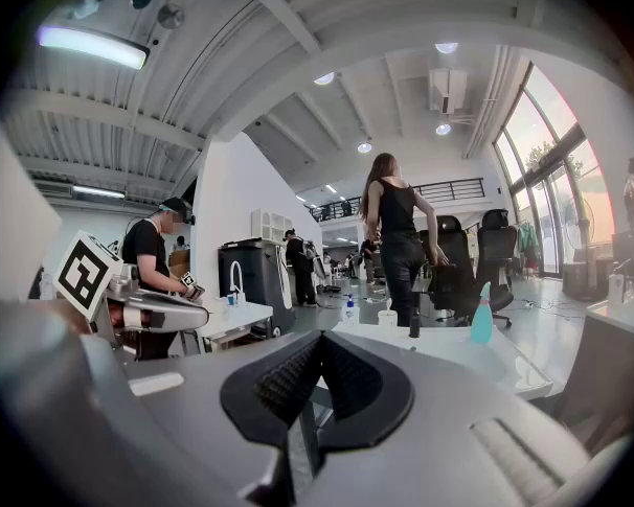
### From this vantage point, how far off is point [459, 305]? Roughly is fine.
0.8 meters

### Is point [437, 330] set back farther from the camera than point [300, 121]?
No

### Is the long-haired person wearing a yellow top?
No, the long-haired person's top is black.

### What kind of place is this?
It is a large, bright indoor workspace with white walls and a high ceiling.

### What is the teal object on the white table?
It is a teal bottle with a pale top, which looks like a spray bottle.

